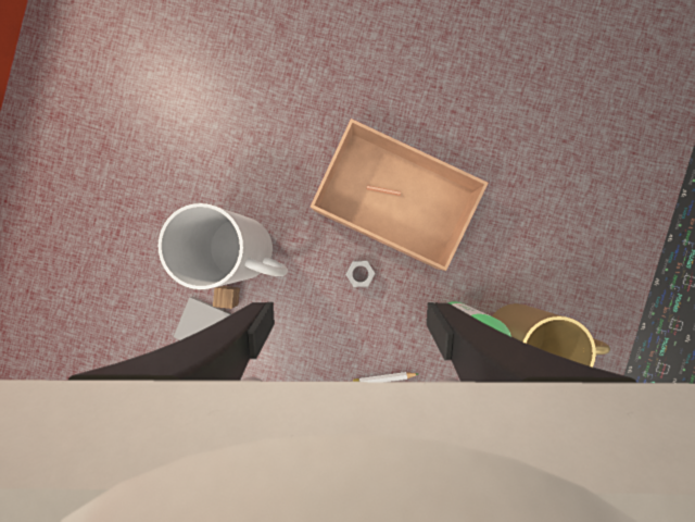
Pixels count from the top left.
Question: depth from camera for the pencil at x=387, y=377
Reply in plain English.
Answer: The pencil at x=387, y=377 appears at a camera distance of 41.7 centimetres.

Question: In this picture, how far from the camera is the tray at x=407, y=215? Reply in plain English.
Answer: From the lens, the tray at x=407, y=215 is about 41.8 centimetres away.

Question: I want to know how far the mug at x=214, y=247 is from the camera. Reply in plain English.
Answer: From where the picture was taken, the mug at x=214, y=247 is about 42.3 centimetres away.

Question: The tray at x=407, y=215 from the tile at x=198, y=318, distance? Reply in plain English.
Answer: The actual distance between the tray at x=407, y=215 and the tile at x=198, y=318 is close to 30.5 centimetres.

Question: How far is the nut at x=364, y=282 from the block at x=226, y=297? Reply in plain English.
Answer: The block at x=226, y=297 lies at a distance from the nut at x=364, y=282 of about 17.4 centimetres.

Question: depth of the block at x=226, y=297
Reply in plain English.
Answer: The camera sees the block at x=226, y=297 at a depth of 40.4 centimetres.

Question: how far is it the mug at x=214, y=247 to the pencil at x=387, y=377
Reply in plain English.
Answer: The vector from the mug at x=214, y=247 to the pencil at x=387, y=377 has a length of 28.2 centimetres.

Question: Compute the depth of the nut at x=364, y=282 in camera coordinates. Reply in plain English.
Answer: The depth of the nut at x=364, y=282 is 40.7 centimetres.

